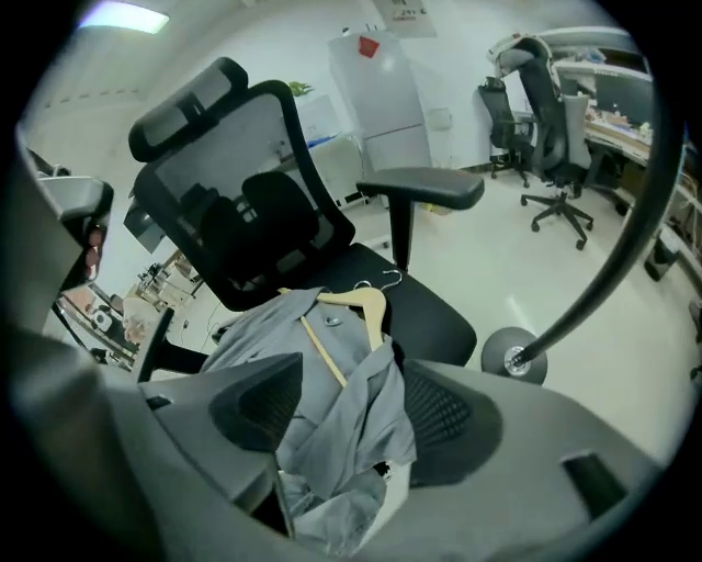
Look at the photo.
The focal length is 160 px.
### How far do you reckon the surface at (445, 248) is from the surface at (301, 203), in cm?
94.0 cm

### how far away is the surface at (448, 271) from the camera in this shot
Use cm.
88.3 cm

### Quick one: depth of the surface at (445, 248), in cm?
99.1 cm

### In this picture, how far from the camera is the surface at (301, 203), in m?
0.431 m

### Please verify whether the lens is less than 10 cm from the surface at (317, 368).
No

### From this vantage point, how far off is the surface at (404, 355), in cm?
24.7 cm

